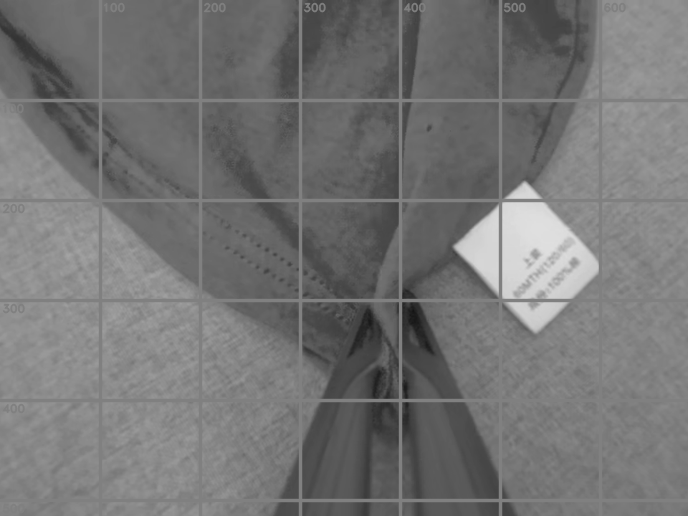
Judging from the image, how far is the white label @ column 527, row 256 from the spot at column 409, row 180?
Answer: Somewhere around 36 millimeters.
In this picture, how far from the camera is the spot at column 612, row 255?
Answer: 84 millimeters or so.
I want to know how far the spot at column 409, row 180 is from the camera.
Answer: 91 millimeters, roughly.
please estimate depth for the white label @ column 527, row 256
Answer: Approximately 85 millimeters.
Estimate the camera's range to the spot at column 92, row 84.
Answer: Somewhere near 101 millimeters.
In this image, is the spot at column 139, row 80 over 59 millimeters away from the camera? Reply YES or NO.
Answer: YES.
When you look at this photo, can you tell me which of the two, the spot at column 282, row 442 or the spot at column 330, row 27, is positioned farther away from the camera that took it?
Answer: The spot at column 330, row 27.
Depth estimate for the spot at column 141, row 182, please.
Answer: 95 millimeters from the camera.
